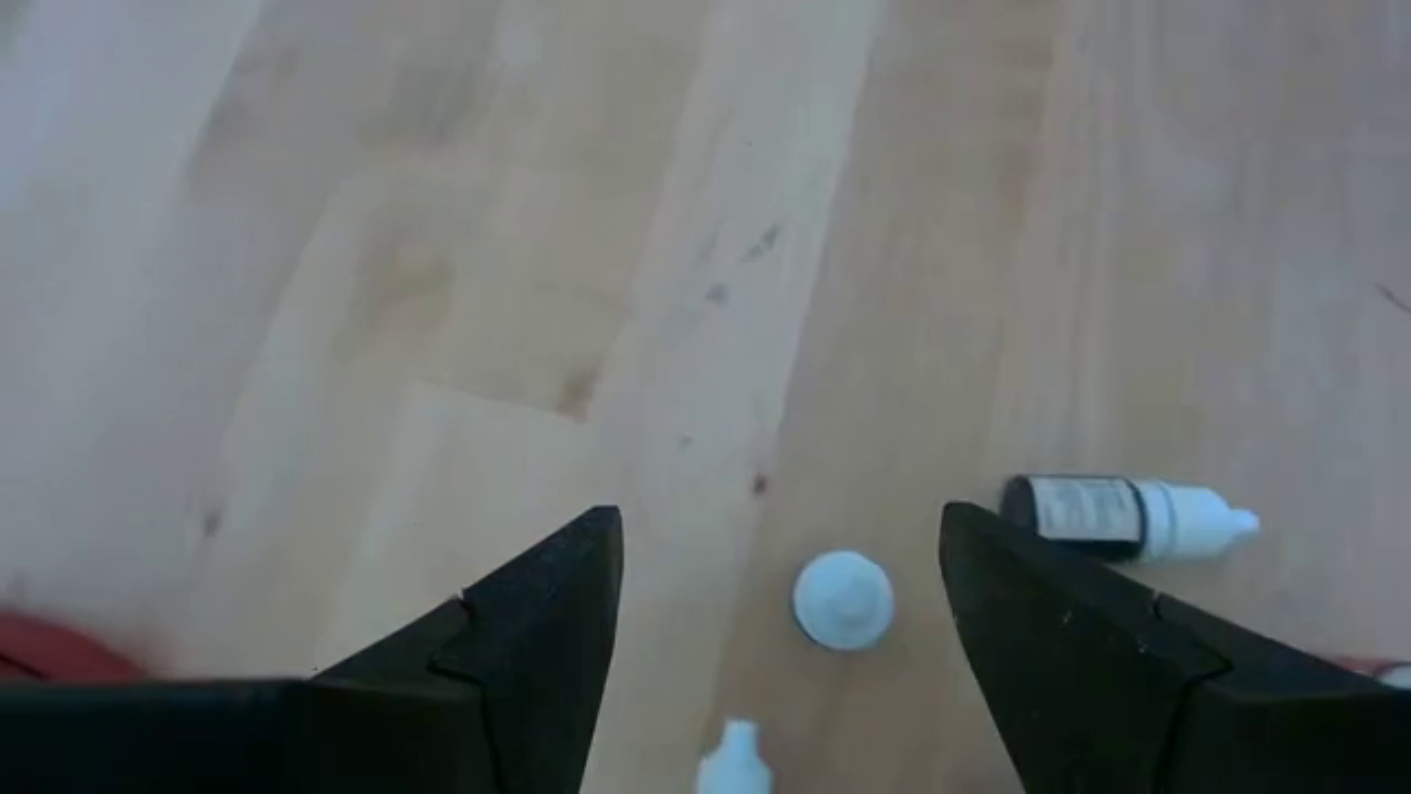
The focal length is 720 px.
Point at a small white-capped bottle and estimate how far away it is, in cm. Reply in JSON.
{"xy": [1125, 519], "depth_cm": 13.7}
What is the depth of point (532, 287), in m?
0.18
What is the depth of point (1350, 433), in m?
0.15
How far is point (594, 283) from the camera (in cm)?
17.9
